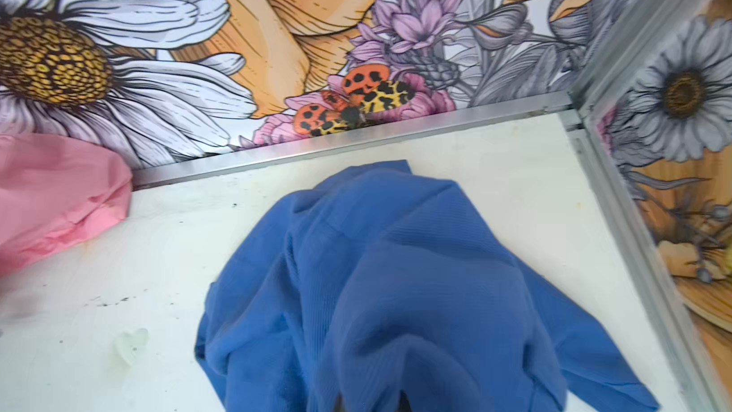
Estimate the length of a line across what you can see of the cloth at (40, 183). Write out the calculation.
Real span ≈ 13.2 cm
Endpoints: (40, 134), (40, 259)
Span in pixels = 259 - 134 = 125 px
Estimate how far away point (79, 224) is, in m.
0.340
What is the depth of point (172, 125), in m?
0.346
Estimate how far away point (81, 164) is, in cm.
31.6
